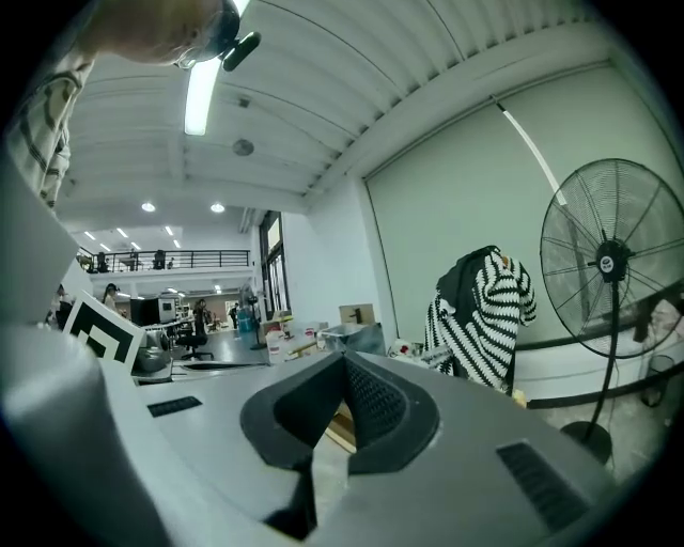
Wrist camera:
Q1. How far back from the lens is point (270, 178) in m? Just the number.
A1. 1.95

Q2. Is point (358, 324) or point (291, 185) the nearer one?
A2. point (358, 324)

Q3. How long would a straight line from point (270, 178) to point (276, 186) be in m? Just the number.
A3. 0.18

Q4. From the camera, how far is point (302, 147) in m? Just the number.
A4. 1.59

